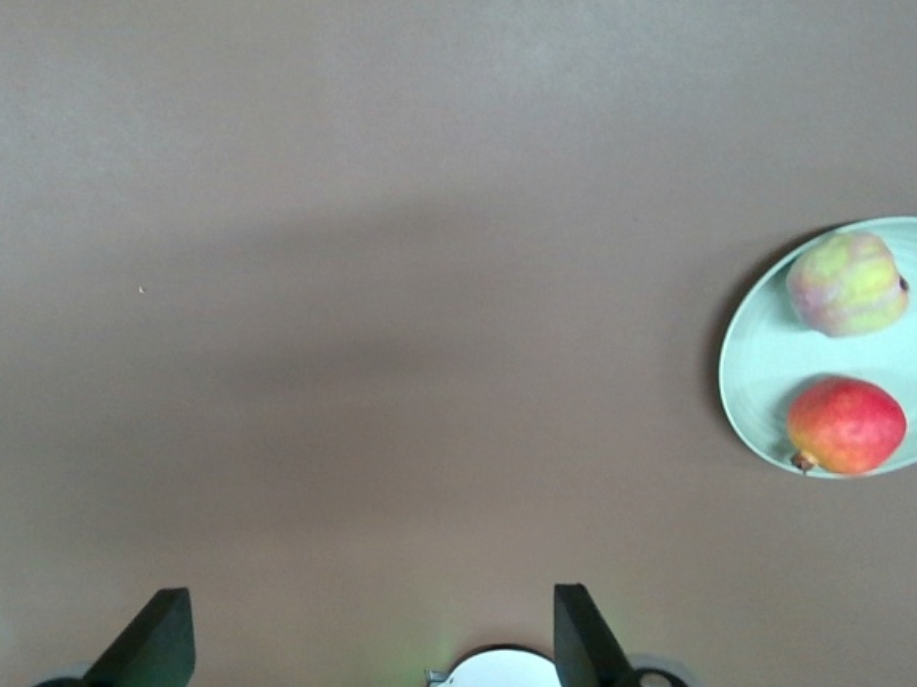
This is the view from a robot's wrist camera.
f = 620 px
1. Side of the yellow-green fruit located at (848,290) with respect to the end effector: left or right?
Right for the yellow-green fruit located at (848,290).
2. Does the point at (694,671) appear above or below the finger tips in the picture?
The point at (694,671) appears below the finger tips in the picture.
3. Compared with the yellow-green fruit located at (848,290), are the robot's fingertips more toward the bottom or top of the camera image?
The robot's fingertips are nearer the bottom of the camera image than the yellow-green fruit located at (848,290).
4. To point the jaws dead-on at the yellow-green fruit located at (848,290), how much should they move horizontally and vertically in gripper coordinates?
Go 32.3 cm right and 8.7 cm up.
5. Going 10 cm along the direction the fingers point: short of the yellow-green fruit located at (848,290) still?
yep
